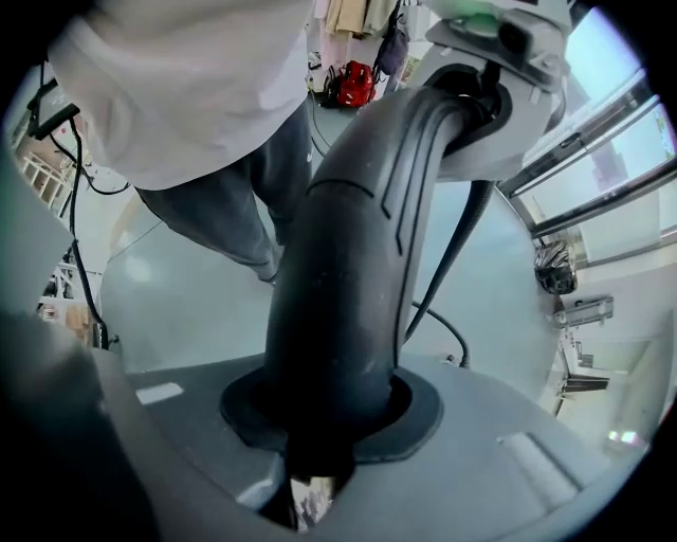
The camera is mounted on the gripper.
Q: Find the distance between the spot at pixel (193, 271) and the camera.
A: 81.9 cm.
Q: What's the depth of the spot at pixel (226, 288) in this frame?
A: 83.5 cm.
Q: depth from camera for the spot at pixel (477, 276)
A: 105.1 cm.
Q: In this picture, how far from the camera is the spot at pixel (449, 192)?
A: 114.1 cm.
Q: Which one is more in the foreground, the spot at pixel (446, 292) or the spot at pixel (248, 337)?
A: The spot at pixel (248, 337).
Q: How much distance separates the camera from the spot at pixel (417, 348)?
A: 88.4 cm.
